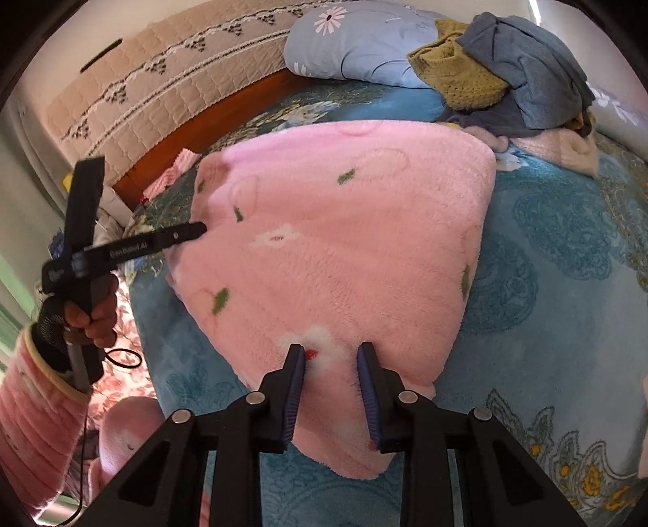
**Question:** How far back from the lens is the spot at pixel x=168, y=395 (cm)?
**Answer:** I'd say 19.6 centimetres.

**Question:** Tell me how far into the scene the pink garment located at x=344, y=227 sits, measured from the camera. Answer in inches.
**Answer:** The depth is 6.0 inches.

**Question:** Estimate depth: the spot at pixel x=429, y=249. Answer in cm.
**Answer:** It's roughly 12.5 centimetres from the lens.

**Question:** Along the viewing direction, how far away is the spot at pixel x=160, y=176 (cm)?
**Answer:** 63.1 centimetres.

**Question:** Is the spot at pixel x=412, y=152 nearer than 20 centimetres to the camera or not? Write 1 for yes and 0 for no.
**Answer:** 1

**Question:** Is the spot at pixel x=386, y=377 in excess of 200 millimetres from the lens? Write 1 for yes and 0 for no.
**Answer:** 0

